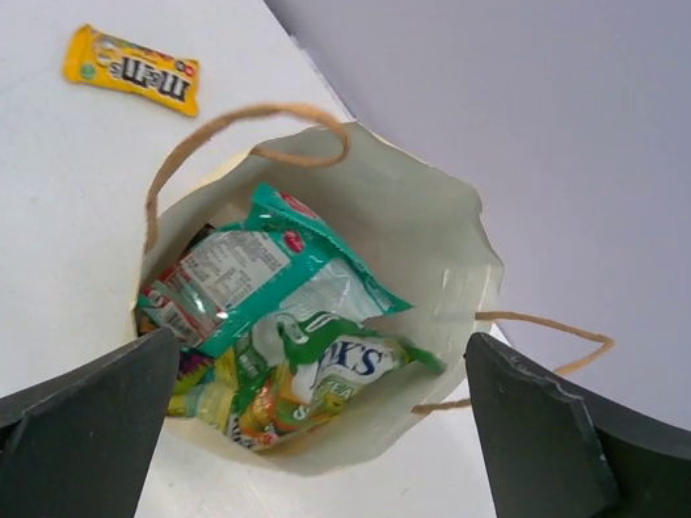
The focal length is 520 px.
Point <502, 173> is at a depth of 52.9 centimetres.
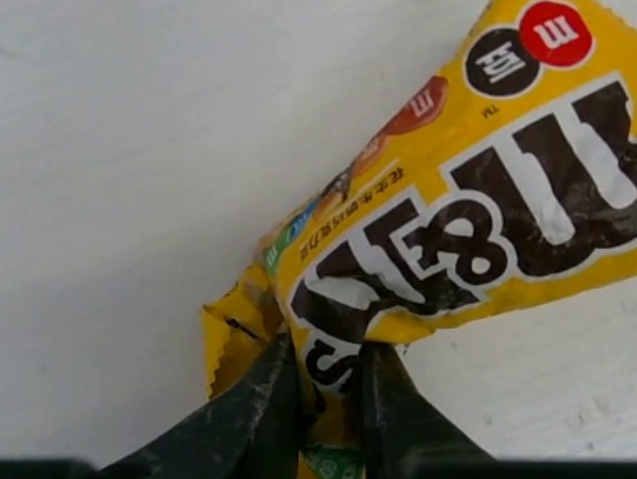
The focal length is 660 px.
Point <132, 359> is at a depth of 16.1 centimetres.
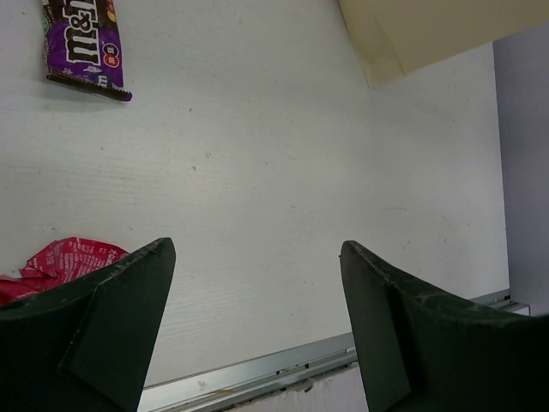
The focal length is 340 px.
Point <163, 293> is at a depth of 13.8 centimetres.
